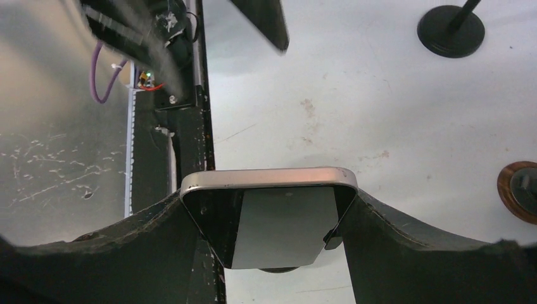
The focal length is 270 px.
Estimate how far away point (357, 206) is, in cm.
11.1
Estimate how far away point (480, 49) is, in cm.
48.9
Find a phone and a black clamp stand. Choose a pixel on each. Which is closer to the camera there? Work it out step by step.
Phone: pixel (265, 212), depth: about 11.5 cm
Black clamp stand: pixel (450, 26), depth: about 48.9 cm
Compare the depths: 11.5 < 48.9
Answer: phone
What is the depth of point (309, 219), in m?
0.121
